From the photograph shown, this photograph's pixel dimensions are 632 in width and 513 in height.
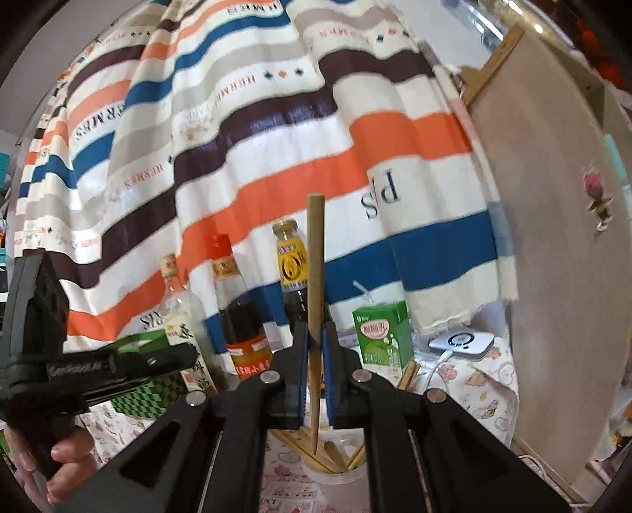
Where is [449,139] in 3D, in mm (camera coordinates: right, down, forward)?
(171, -161, 241)

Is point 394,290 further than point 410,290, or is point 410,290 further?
point 394,290

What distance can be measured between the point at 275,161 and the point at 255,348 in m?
0.262

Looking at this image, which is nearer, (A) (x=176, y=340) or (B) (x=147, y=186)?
(A) (x=176, y=340)

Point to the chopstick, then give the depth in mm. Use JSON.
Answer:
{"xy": [315, 299], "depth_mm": 106}

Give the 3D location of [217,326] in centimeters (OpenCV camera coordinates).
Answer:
(-15.2, 9.5, 34.9)

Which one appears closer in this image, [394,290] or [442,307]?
[442,307]

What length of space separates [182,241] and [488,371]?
49.7 centimetres

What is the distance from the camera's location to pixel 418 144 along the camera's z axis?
0.240m

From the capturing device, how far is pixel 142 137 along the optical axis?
0.337 m

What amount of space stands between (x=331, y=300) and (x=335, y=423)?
283mm

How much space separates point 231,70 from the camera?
0.959 feet

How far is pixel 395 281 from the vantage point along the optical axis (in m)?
0.331

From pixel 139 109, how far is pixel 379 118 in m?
0.469

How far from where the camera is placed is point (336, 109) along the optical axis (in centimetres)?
31.4

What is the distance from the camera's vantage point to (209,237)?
1.153 ft

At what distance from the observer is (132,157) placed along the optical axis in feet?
1.066

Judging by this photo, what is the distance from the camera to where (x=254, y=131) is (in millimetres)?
305

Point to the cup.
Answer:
(340, 483)
